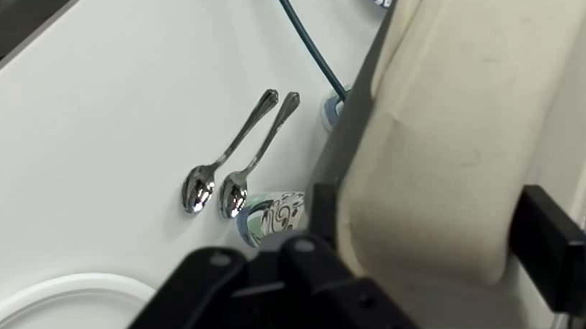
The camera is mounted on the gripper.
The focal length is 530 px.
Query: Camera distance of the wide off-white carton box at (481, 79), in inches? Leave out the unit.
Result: 5.9
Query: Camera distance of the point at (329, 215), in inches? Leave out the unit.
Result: 5.5
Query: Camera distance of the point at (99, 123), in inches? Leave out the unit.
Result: 18.3
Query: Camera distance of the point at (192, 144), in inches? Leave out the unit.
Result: 20.7
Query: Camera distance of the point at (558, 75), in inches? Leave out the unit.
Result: 5.9
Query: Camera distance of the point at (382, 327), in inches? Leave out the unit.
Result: 3.5
